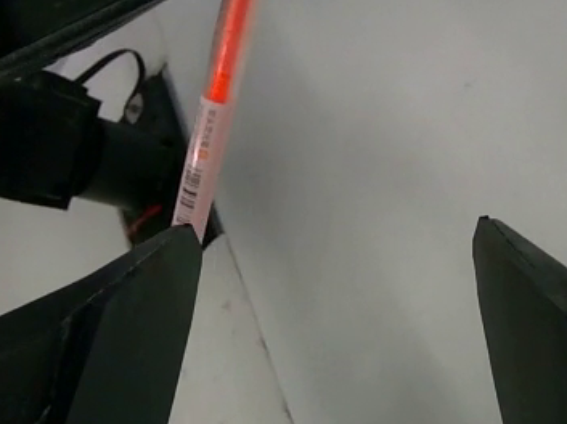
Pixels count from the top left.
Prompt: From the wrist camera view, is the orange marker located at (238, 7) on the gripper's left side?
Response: yes

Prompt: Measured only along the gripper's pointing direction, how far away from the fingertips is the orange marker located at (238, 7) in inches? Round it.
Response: The orange marker located at (238, 7): 2 inches.

